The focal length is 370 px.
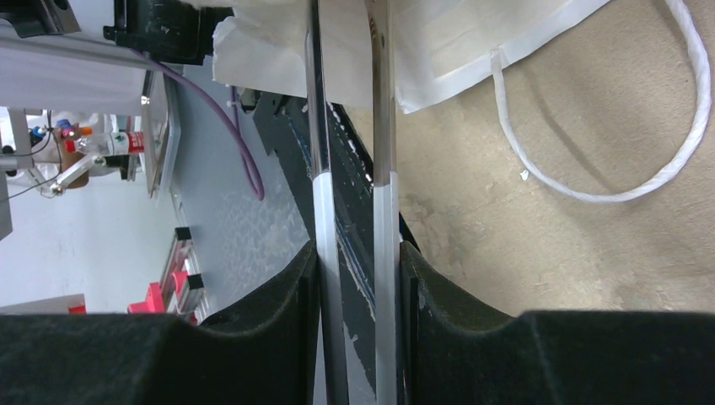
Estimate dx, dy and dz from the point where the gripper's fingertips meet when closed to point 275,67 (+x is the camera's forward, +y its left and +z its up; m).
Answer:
(0.045, 0.046, 0.091)

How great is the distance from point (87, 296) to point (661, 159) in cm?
289.2

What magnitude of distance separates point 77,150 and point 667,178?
1268 mm

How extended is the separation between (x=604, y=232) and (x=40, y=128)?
1.300 meters

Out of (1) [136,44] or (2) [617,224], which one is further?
(1) [136,44]

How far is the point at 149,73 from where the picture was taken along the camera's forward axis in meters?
0.918

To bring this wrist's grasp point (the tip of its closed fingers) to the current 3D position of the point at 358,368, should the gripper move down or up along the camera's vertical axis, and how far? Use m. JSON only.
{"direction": "down", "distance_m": 0.131}

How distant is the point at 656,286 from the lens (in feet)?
0.532

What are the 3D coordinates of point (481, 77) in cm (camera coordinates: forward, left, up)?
(22.1, -7.2, 7.9)

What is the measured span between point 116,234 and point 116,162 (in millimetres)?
1281

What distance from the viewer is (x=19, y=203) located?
238.0 centimetres

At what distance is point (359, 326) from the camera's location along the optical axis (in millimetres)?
322

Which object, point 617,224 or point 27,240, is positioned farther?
point 27,240

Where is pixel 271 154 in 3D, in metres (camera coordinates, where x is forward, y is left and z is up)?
(0.433, 0.111, 0.063)

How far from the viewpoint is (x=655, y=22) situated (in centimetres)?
15.5

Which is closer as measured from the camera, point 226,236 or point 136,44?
point 136,44

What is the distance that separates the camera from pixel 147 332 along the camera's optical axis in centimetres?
3.3

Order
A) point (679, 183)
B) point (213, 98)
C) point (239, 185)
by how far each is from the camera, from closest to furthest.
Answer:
1. point (679, 183)
2. point (239, 185)
3. point (213, 98)

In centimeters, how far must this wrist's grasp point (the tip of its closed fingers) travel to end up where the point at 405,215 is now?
13.7

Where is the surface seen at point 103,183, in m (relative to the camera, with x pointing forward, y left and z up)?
(2.634, 1.911, 0.176)

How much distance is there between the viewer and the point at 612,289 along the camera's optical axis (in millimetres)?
176

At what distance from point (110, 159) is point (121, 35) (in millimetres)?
1438

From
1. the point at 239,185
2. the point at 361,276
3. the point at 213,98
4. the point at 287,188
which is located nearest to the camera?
the point at 361,276

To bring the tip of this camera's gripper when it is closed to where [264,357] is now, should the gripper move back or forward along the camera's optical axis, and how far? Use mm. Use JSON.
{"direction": "back", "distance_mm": 97}

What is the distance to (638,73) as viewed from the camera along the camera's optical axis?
16.1 cm

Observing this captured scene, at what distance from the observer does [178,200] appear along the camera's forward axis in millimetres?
792

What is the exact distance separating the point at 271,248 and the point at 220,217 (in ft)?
0.625
